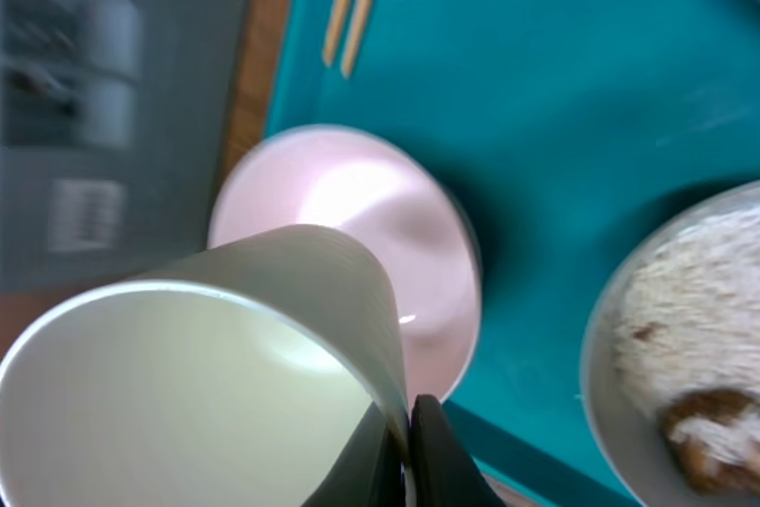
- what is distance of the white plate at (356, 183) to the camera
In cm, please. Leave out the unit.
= 18.8
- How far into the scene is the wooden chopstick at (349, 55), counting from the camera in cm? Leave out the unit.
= 20.2
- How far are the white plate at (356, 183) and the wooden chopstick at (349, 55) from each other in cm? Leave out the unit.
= 6.1
